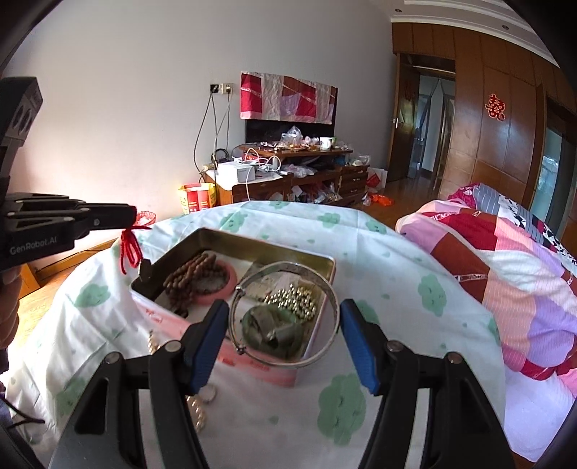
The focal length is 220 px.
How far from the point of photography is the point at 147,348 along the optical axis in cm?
17.9

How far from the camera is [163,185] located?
1.335m

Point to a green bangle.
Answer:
(273, 330)

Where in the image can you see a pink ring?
[232,280]

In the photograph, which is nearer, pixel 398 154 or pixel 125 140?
pixel 125 140

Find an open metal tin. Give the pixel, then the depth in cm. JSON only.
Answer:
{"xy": [324, 261], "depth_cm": 25.7}

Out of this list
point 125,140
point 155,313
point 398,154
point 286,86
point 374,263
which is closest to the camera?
point 155,313

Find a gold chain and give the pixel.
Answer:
(196, 411)

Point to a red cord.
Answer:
(130, 249)

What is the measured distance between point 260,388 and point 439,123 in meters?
5.156

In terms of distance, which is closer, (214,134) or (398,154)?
(214,134)

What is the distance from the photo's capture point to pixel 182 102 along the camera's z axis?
111.8 centimetres

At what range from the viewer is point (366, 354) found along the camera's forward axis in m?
0.072

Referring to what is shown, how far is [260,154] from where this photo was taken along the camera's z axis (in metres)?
1.365

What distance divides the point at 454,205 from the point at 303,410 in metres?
0.970

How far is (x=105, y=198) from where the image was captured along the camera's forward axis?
1090mm

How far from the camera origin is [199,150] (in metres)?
1.360

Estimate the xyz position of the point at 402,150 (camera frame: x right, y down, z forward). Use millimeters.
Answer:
(1874, -1472, 2840)

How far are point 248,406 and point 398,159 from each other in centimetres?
357.4

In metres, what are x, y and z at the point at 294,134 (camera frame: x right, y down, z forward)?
(0.095, -0.801, 1.454)

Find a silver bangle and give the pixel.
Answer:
(334,306)

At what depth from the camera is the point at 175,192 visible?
4.638 feet

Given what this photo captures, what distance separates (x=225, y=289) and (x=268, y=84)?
4.941 ft
